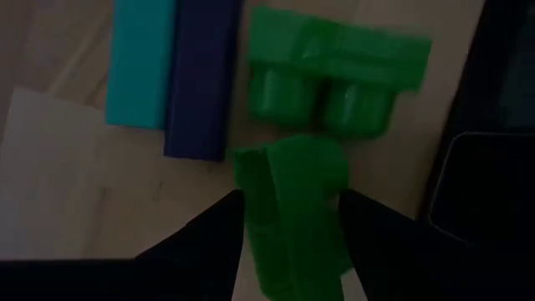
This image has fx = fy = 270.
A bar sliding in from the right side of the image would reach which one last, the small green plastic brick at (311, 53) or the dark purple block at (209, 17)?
the dark purple block
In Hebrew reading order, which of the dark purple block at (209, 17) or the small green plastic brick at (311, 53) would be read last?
the dark purple block
